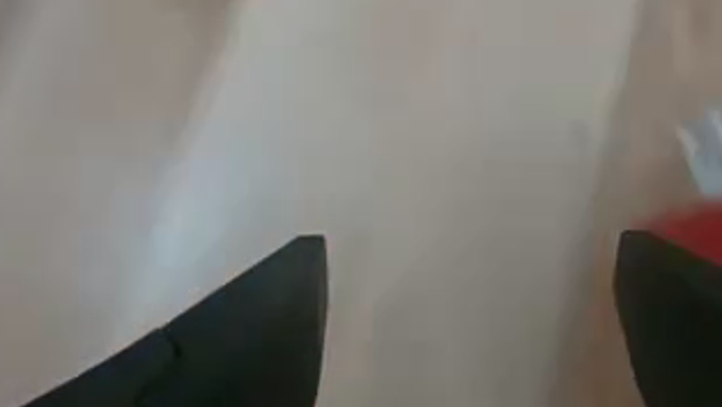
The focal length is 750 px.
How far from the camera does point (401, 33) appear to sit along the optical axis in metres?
0.173

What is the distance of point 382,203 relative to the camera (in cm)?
16.7

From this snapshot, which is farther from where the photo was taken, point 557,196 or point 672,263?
point 557,196

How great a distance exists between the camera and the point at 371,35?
17.3cm

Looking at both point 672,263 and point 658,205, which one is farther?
point 658,205

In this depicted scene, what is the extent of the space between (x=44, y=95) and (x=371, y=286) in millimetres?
84

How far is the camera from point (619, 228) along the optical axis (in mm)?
167

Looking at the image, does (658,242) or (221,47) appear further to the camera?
(221,47)

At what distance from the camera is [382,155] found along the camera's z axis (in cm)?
16.8

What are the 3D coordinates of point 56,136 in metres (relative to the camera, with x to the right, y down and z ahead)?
(-0.066, -0.015, 0.167)

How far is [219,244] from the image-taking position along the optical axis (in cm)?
16.4

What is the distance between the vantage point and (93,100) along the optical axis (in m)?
0.168

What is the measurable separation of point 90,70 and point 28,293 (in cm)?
5.0

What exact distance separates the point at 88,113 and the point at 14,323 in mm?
46

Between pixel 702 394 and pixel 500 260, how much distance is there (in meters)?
0.085

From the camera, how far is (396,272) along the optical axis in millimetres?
164

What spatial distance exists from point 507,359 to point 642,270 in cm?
7.2

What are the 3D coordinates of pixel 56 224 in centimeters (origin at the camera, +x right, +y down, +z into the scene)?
(-6.4, 0.4, 16.4)

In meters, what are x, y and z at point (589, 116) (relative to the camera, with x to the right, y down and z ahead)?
(0.054, -0.021, 0.171)

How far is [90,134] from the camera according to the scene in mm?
167

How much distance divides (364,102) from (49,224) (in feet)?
0.238
